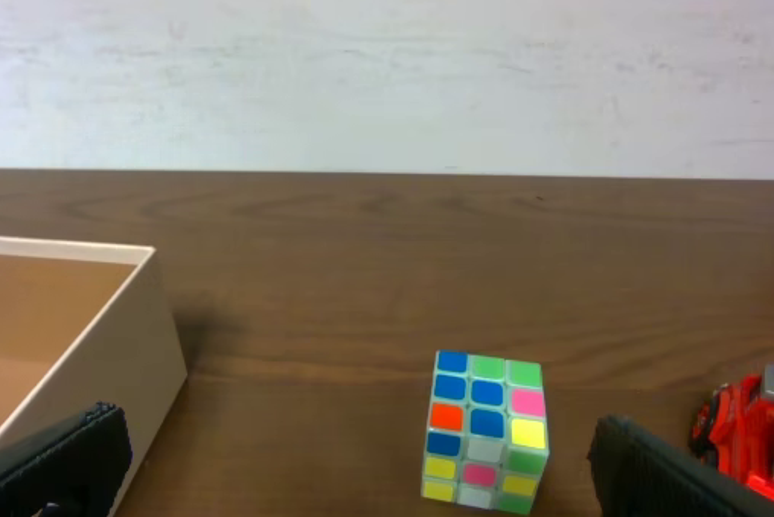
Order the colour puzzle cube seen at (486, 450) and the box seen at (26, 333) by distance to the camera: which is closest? the colour puzzle cube
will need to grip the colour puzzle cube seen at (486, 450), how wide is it 55 mm
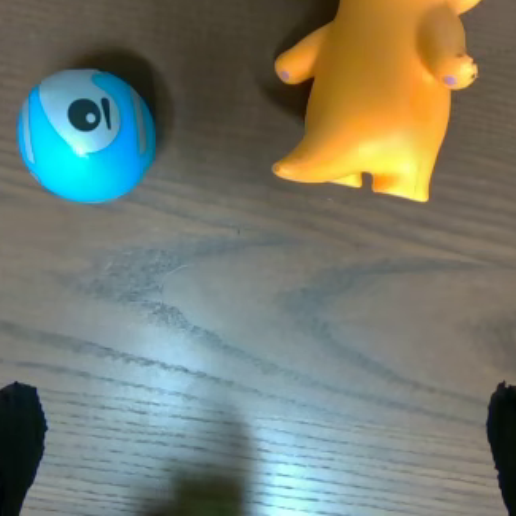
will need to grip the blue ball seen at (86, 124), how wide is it 56 mm
